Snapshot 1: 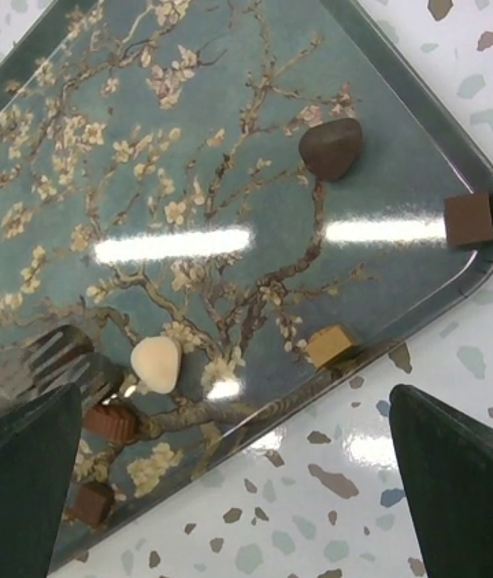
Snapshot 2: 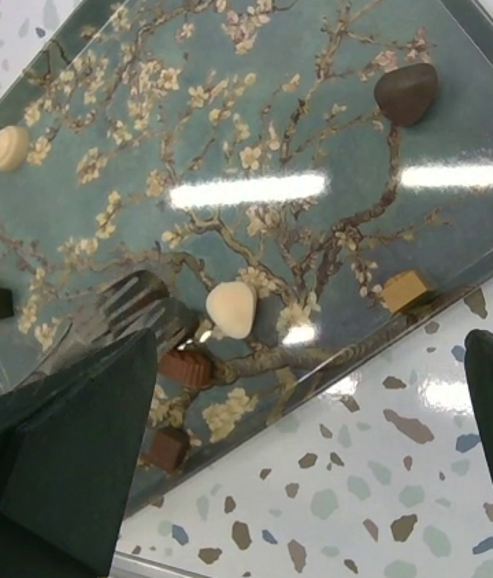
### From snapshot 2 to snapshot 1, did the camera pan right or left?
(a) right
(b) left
a

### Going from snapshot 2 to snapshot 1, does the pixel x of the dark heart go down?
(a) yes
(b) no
a

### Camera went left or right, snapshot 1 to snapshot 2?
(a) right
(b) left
b

